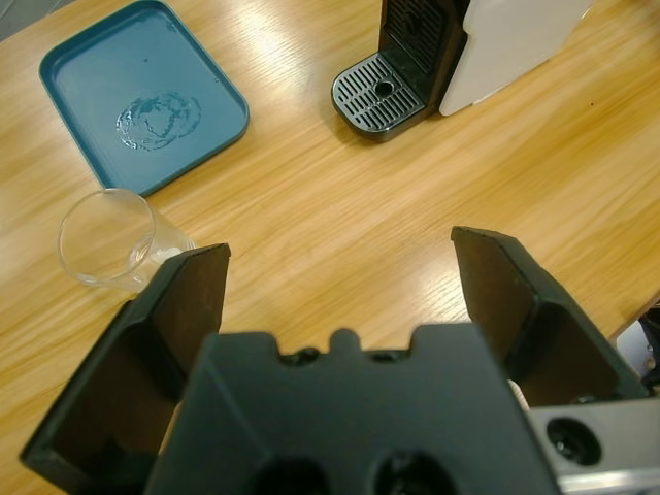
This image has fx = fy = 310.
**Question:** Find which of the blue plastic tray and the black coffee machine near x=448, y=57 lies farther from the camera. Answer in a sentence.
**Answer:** From the camera's viewpoint, the farther of the blue plastic tray and the black coffee machine near x=448, y=57 is the blue plastic tray.

